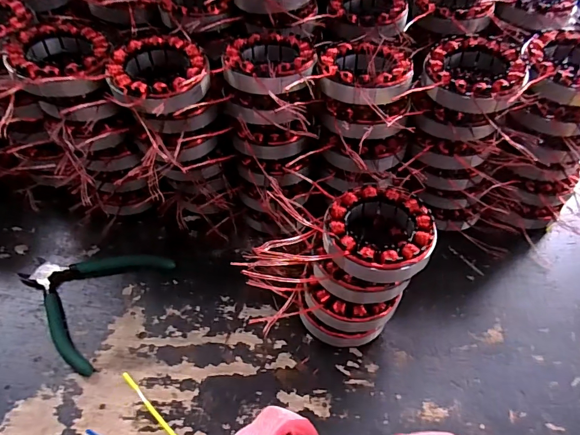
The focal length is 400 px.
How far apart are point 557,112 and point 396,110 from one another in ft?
0.489

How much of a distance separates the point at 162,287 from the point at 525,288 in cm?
38.3

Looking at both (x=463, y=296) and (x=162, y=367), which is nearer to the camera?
(x=162, y=367)

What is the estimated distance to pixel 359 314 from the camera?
333 millimetres

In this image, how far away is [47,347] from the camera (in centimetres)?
37.7

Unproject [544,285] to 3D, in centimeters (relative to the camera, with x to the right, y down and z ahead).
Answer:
(27.3, 7.3, 42.0)

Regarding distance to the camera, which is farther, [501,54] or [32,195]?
[32,195]

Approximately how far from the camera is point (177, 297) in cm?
41.5

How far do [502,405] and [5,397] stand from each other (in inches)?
16.76

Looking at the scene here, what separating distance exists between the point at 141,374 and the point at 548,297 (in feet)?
1.340

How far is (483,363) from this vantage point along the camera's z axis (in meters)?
0.365

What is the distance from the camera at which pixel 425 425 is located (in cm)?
33.1

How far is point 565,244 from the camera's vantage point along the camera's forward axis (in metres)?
0.451

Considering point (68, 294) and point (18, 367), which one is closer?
point (18, 367)

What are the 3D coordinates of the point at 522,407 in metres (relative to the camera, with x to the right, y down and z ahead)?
(0.201, 0.164, 0.339)

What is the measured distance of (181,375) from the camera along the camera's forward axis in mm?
362

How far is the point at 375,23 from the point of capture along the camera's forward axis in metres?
0.420

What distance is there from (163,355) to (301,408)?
0.135m

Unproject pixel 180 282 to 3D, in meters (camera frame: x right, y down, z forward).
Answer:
(-0.115, 0.068, 0.428)

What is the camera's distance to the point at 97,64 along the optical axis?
358 millimetres

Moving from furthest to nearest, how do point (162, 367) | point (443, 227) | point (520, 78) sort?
point (443, 227)
point (162, 367)
point (520, 78)

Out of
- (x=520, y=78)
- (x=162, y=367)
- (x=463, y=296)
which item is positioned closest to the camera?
(x=520, y=78)

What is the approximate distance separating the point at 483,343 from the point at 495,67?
0.863 ft
